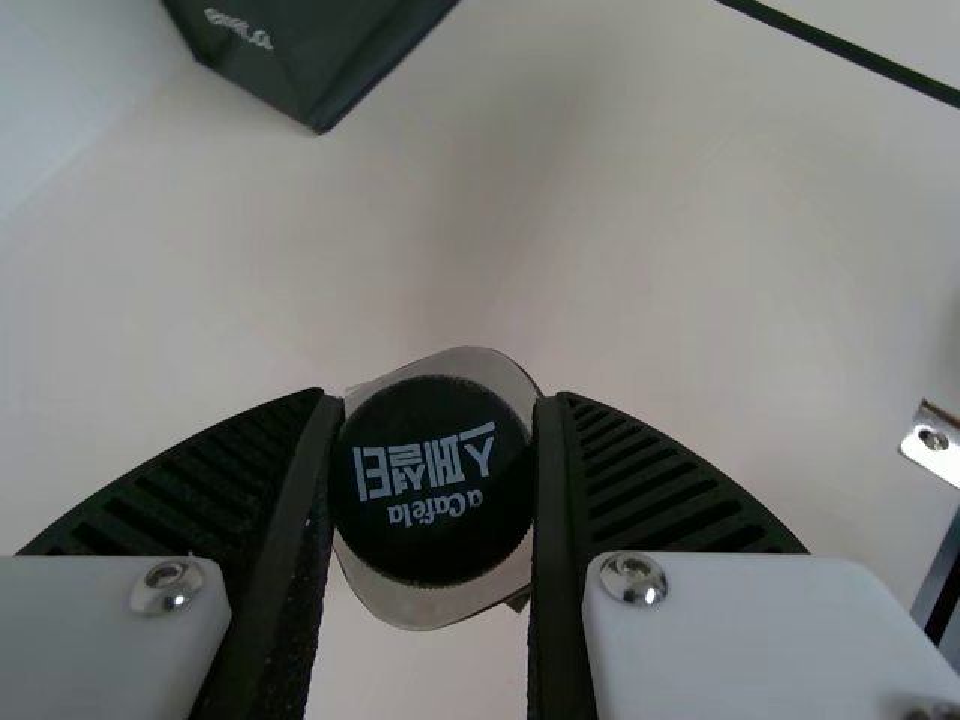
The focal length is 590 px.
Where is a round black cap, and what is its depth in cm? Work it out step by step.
Location: (431, 483)
Edge pixels: (432, 375), (432, 585)
Span in the image = 585 - 375 = 210 px
True span ≈ 3.8 cm
Depth = focal length * true span / span in the image = 590 * 3.8 / 210 = 10.7 cm
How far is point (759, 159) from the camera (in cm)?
40.4
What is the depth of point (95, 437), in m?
0.350
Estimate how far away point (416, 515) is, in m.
0.104
